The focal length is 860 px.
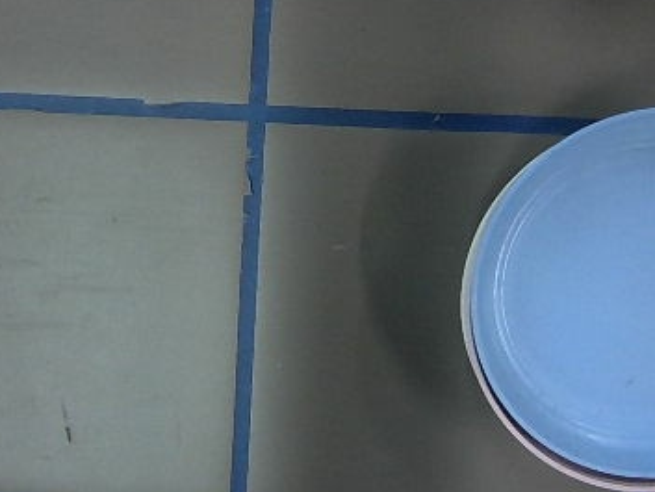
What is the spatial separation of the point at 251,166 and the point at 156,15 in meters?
0.100

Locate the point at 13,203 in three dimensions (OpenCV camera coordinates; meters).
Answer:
(-0.181, -0.025, 0.484)

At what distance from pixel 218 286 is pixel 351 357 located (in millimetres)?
90

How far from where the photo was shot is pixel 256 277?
50.2cm

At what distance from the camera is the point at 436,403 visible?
0.522 meters

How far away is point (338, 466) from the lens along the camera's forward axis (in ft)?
1.717

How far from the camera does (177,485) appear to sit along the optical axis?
0.518 m

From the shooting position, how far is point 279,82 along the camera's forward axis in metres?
0.485

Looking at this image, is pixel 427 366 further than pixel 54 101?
Yes

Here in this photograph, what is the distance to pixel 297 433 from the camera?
20.40 inches

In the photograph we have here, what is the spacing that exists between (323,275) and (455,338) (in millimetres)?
87

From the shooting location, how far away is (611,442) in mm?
506

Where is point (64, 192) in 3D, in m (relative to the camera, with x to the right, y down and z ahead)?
(-0.152, -0.031, 0.486)

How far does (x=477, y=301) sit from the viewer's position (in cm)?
48.9

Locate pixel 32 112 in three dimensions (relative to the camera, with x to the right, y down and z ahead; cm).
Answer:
(-16.8, -7.6, 47.7)

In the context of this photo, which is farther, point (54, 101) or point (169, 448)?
point (169, 448)

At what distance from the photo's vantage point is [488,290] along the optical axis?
0.494 metres

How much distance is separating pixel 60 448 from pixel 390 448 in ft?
0.651

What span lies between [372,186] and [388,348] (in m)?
0.096

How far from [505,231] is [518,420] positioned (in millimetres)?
105
